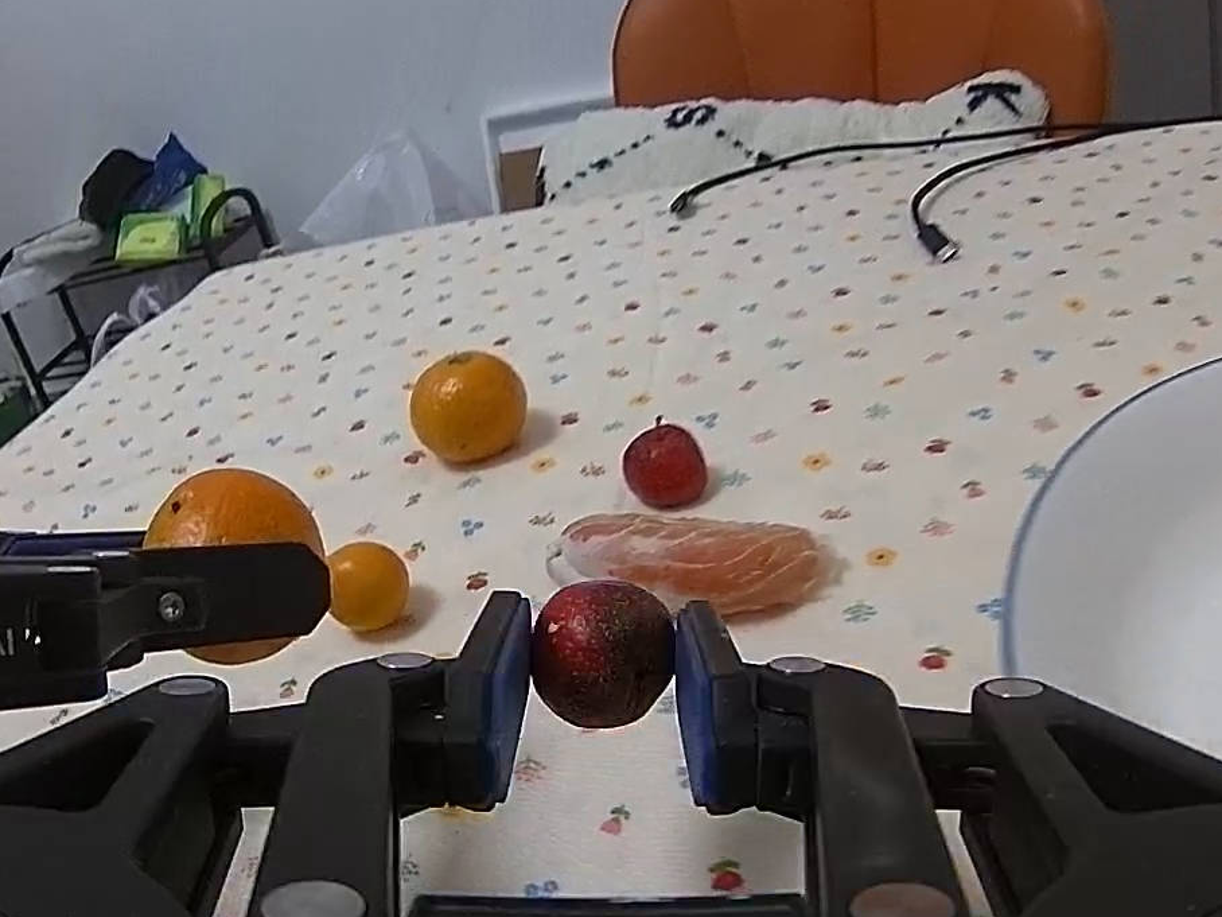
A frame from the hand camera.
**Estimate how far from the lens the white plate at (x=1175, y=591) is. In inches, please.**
7.9 in

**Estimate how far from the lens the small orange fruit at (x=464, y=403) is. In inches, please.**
13.0 in

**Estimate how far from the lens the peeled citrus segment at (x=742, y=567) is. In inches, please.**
9.5 in

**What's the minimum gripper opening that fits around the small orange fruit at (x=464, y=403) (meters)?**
0.039 m

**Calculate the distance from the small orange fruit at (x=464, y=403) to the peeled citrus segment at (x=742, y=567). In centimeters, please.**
12.5 cm

